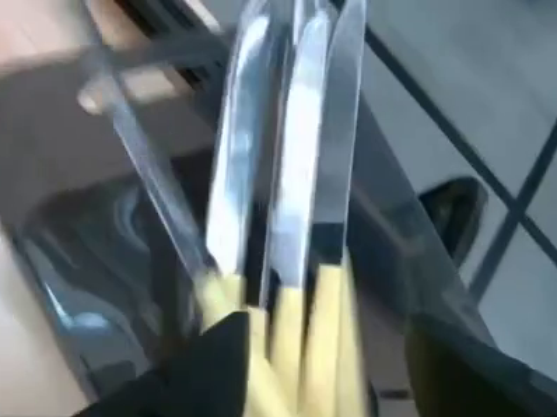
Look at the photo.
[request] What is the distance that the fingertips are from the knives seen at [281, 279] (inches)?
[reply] 2.7 inches away.
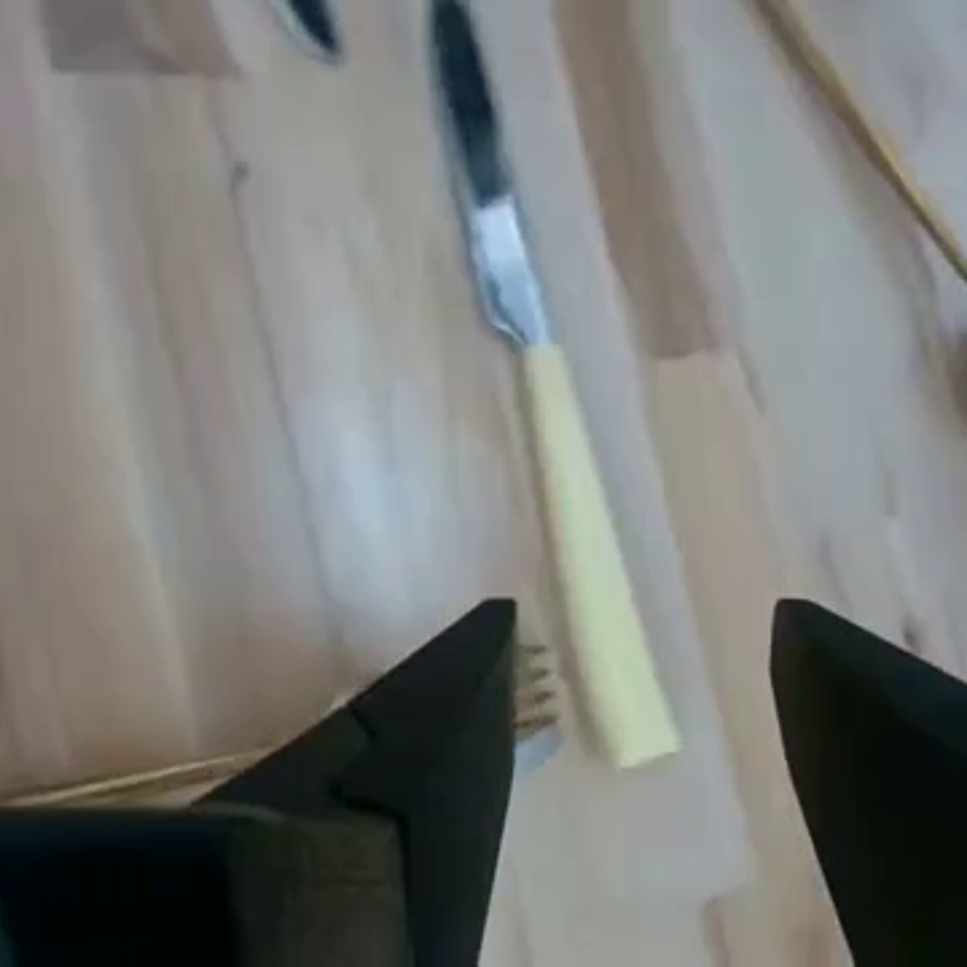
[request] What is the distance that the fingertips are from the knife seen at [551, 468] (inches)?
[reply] 5.0 inches away.
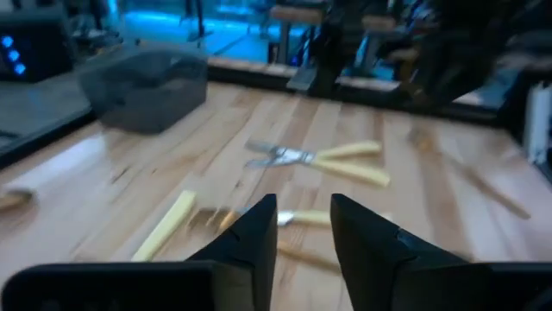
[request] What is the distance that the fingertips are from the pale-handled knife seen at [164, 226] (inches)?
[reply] 9.5 inches away.
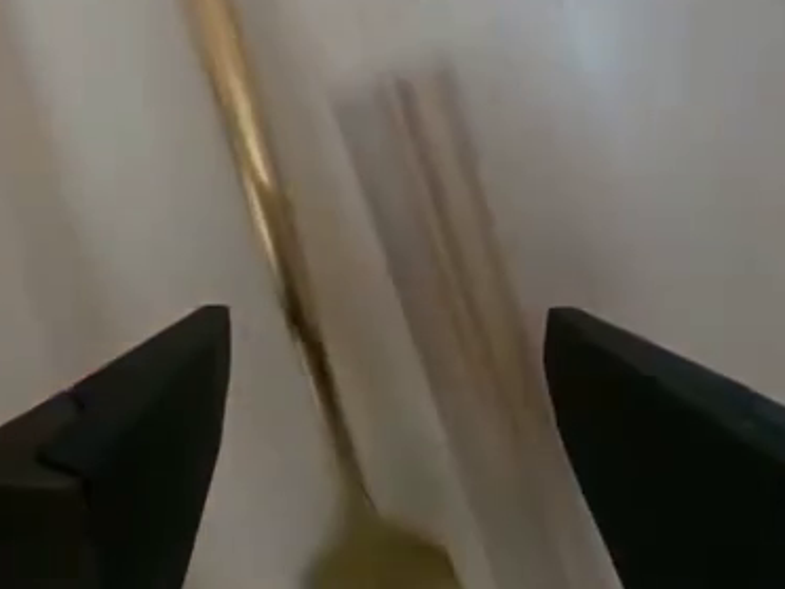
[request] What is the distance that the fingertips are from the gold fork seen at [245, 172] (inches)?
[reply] 1.6 inches away.
